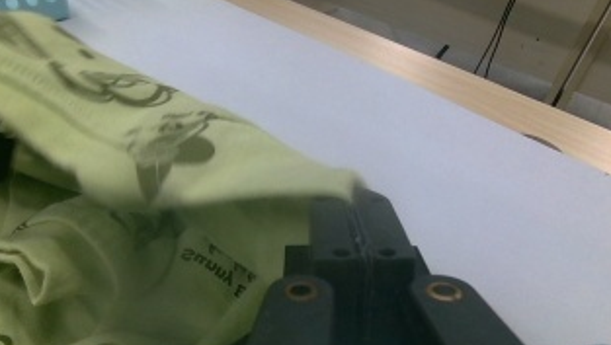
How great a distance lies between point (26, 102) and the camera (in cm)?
12.6

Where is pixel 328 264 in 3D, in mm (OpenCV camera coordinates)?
(4, 17, 76)

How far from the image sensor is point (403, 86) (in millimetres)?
342

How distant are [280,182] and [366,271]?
0.039 meters

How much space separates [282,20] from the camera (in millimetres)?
470

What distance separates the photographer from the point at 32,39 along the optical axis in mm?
149

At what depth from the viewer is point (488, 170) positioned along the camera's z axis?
10.59 inches

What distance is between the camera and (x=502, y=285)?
0.662ft

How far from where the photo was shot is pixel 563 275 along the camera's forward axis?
20.9cm

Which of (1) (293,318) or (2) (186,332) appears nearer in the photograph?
(1) (293,318)

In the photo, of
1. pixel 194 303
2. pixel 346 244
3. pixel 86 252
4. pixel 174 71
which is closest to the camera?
pixel 346 244

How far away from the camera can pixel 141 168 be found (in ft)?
0.366

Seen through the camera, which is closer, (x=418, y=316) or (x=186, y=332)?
(x=418, y=316)

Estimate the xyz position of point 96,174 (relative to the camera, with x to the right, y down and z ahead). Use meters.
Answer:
(-0.055, 0.001, 0.111)

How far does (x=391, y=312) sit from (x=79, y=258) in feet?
0.347

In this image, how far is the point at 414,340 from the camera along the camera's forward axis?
6.6 centimetres

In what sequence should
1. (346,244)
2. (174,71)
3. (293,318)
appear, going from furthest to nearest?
(174,71), (346,244), (293,318)

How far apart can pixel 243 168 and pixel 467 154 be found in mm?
210

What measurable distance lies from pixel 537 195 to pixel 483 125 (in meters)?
0.074

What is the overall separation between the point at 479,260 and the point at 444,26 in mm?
1309

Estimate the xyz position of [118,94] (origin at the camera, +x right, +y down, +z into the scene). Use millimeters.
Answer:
(-58, -24, 133)

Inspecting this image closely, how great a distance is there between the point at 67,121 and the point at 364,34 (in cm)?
38.9

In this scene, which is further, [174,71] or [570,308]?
[174,71]
